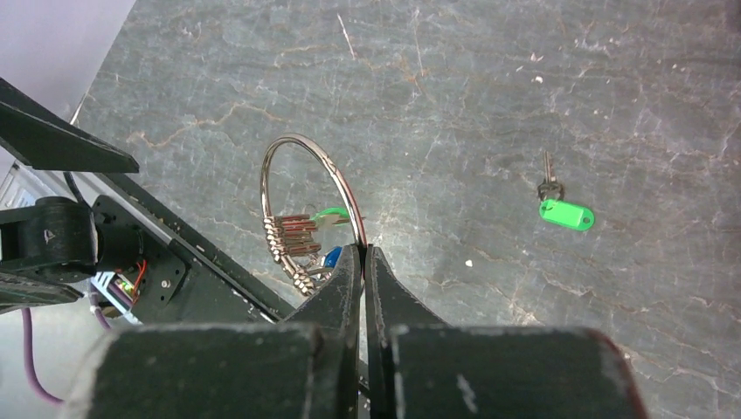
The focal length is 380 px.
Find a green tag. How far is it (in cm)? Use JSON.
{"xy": [562, 213], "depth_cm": 36.1}
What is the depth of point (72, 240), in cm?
39.9
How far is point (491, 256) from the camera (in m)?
0.380
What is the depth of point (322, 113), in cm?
46.0
